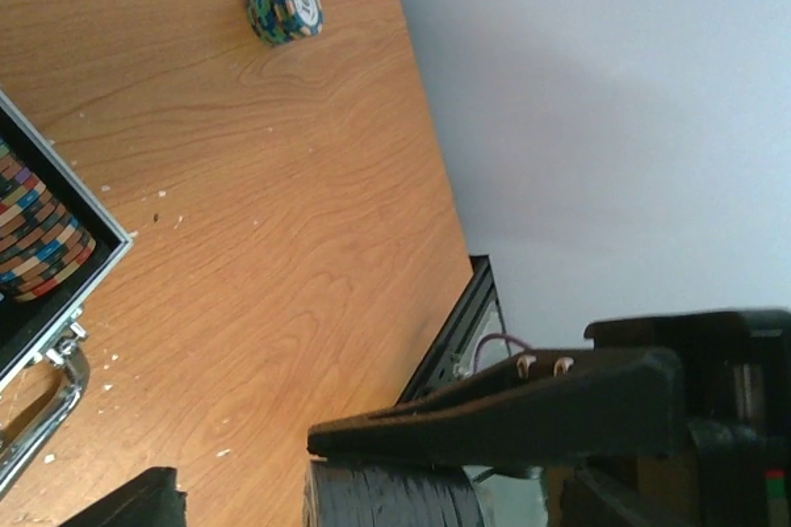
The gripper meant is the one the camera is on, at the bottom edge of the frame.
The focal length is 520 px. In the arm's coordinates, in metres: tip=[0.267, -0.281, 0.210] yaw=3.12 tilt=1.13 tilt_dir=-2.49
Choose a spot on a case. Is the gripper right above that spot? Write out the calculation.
Case: at (62, 308)
Going straight down, the gripper lands at: (335, 496)
Offset right in the image ≈ 0.023 m (as if seen from straight overhead; perspective puts the point's pixel left of the landing spot)
Offset up in the image ≈ 0.057 m
Image right, in the arm's axes = (cos(yaw), sin(yaw)) = (cos(3.12), sin(3.12)) = (-1.000, 0.022)
Image up, in the arm's axes = (-sin(yaw), cos(yaw)) = (-0.022, -1.000)
Move = offset right * image right + offset up * image up = 0.023 * (-1.000, 0.022) + 0.057 * (-0.022, -1.000) = (-0.024, -0.056) m
Target = tip + move = (0.267, -0.281) + (-0.024, -0.056) = (0.243, -0.337) m
Distance to move = sqrt((-0.024)^2 + (-0.056)^2) = 0.061 m
Lined up (within 0.02 m)? 0.061 >= 0.02, so no
